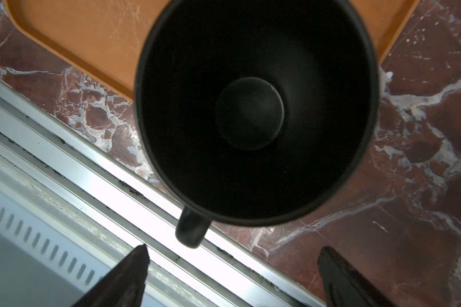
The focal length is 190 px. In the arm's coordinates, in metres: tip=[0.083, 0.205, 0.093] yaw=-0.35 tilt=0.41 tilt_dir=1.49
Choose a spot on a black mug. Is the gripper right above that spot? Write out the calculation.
Black mug: pixel (254, 104)
Where the gripper would land: (238, 195)
Offset right in the picture ≈ 0.013 m
Offset up in the picture ≈ 0.075 m
Picture right, in the arm's axes = (cos(yaw), sin(yaw)) = (cos(-0.35), sin(-0.35)) = (0.939, -0.343)
Picture up, in the arm's axes = (-sin(yaw), cos(yaw)) = (0.343, 0.939)
Move = offset right × picture right + offset up × picture up = 0.013 × (0.939, -0.343) + 0.075 × (0.343, 0.939) = (0.038, 0.066) m
Target = tip + move = (0.083, 0.205) + (0.038, 0.066) = (0.121, 0.271) m
Distance to move = √(0.038² + 0.066²) = 0.076 m
Lined up (within 0.02 m)? 0.076 ≥ 0.02, so no
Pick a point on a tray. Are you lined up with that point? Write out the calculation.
Tray: pixel (76, 10)
Where the gripper would land: (238, 195)
Offset right in the picture ≈ -0.148 m
Offset up in the picture ≈ 0.158 m
Picture right, in the arm's axes = (cos(yaw), sin(yaw)) = (cos(-0.35), sin(-0.35)) = (0.939, -0.343)
Picture up, in the arm's axes = (-sin(yaw), cos(yaw)) = (0.343, 0.939)
Move = offset right × picture right + offset up × picture up = -0.148 × (0.939, -0.343) + 0.158 × (0.343, 0.939) = (-0.085, 0.199) m
Target = tip + move = (0.083, 0.205) + (-0.085, 0.199) = (-0.002, 0.404) m
Distance to move = √((-0.085)² + 0.199²) = 0.216 m
Lined up (within 0.02 m)? 0.216 ≥ 0.02, so no
